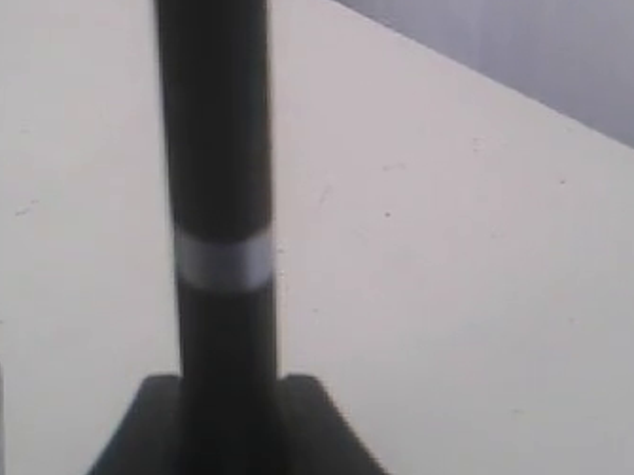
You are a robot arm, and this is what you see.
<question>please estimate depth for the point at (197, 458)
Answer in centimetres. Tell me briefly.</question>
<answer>Close to 9 centimetres.</answer>
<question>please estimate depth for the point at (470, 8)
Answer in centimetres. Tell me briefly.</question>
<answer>Close to 73 centimetres.</answer>
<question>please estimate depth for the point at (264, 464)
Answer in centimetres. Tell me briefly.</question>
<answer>Close to 9 centimetres.</answer>
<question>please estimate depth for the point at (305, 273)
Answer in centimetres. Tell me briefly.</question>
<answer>Close to 47 centimetres.</answer>
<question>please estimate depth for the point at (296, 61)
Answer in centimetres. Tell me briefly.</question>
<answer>Close to 63 centimetres.</answer>
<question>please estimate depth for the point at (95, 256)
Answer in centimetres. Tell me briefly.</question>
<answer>Close to 48 centimetres.</answer>
